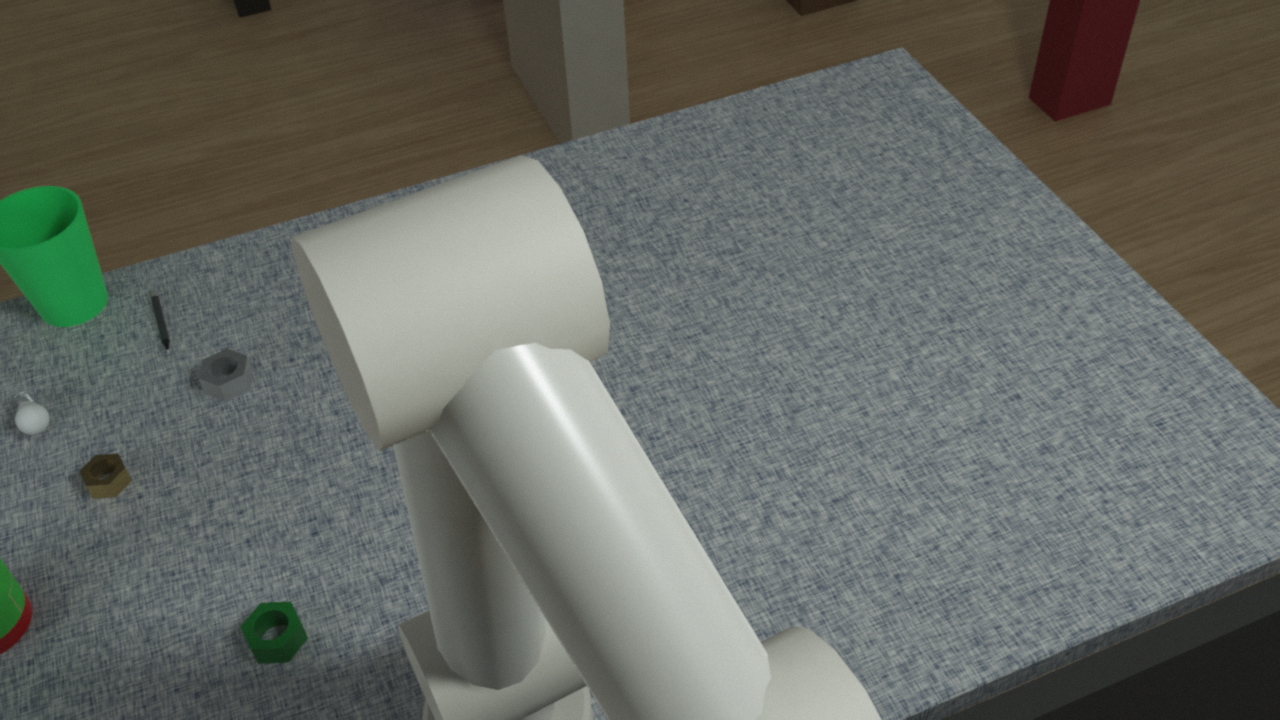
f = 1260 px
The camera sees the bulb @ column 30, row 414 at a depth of 1.050 m.
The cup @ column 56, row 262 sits 1.096 m from the camera.
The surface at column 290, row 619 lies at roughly 0.908 m from the camera.
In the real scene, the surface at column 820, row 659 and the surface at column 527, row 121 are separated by 2.549 m, point to point.
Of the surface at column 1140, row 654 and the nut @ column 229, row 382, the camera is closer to the surface at column 1140, row 654.
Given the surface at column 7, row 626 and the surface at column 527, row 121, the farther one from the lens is the surface at column 527, row 121.
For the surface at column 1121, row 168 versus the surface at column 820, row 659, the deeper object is the surface at column 1121, row 168.
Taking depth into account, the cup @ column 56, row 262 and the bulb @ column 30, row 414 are 0.137 m apart.
